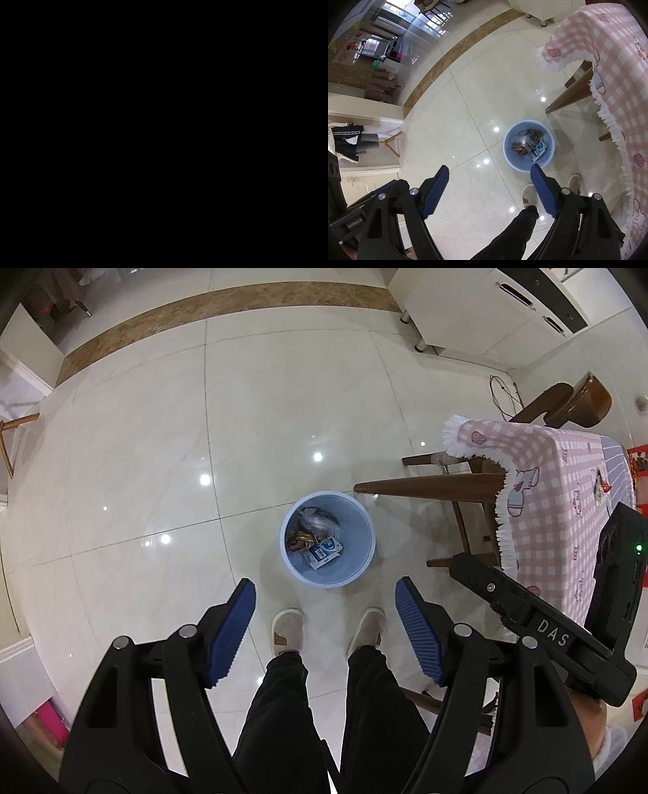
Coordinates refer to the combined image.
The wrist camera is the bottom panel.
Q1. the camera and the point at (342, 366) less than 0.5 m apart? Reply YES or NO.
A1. NO

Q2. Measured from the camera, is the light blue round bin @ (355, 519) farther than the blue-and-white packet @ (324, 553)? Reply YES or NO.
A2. NO

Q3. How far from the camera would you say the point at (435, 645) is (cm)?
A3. approximately 7.6 cm

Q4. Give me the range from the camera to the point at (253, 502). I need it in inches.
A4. approximately 32.6 in

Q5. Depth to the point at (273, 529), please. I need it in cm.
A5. approximately 83.7 cm

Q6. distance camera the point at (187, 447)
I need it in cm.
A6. approximately 78.4 cm

